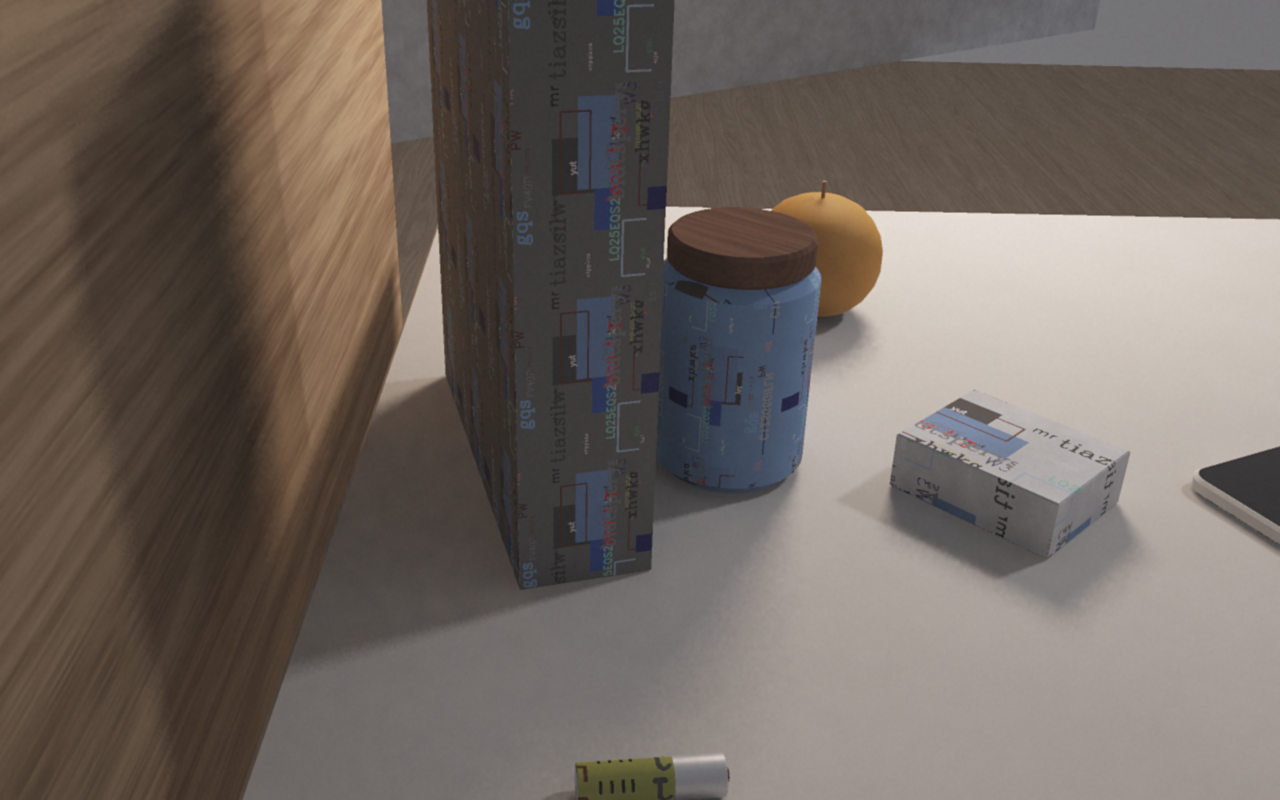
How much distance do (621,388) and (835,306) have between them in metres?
0.29

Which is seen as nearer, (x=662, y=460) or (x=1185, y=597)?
(x=1185, y=597)

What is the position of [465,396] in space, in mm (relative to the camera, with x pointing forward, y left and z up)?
(615, 86, 2)

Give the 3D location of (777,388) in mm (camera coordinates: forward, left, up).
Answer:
(562, -62, 5)

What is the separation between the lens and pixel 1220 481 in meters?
0.60

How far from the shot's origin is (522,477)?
0.49m

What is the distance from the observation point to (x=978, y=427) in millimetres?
593

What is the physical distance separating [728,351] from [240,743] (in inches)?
10.90

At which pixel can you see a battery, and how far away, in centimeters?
(653,778), 41.2 centimeters

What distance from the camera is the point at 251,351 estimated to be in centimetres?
56.4

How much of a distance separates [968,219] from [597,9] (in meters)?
0.58

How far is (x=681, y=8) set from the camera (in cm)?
430.7

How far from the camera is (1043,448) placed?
0.58 meters

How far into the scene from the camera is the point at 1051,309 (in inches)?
31.14

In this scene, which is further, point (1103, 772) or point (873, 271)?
point (873, 271)

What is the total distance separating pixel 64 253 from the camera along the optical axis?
36.6cm

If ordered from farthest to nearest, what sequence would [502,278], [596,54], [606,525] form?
[606,525] > [502,278] > [596,54]

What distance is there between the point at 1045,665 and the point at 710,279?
0.679 feet
